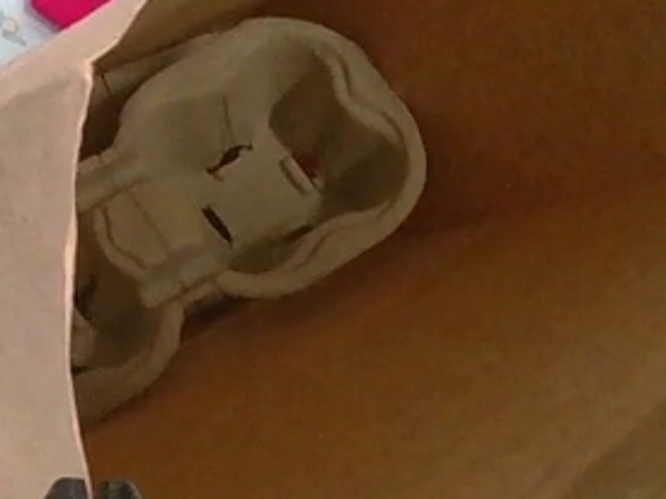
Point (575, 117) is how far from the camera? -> Around 37.4 cm.
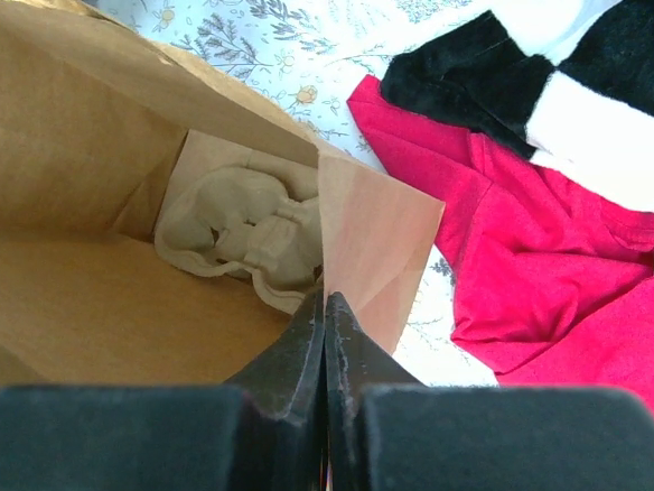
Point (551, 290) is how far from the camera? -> Around 39.3 cm.
